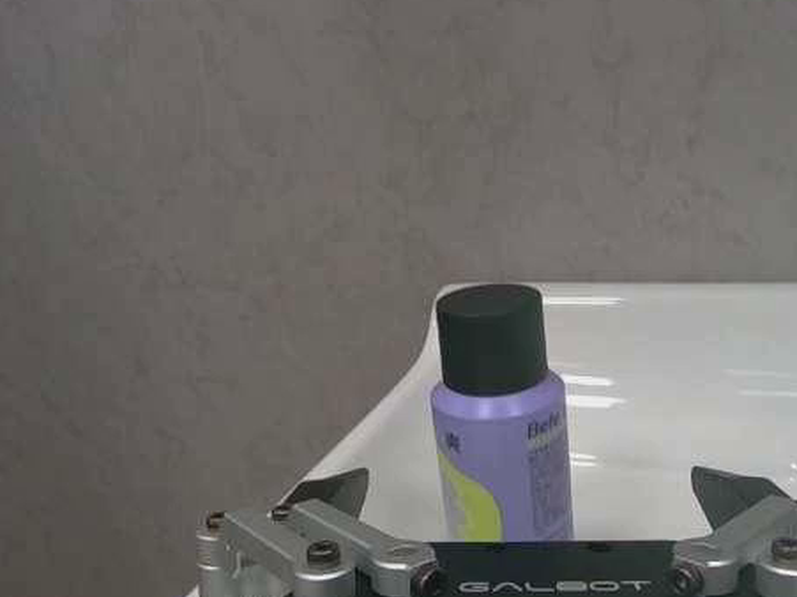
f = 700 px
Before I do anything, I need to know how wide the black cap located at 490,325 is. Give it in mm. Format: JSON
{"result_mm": 31}
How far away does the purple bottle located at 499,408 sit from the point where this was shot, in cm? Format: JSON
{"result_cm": 20.8}
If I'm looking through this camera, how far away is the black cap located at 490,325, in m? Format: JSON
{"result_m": 0.203}
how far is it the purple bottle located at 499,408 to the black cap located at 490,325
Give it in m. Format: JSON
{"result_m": 0.025}
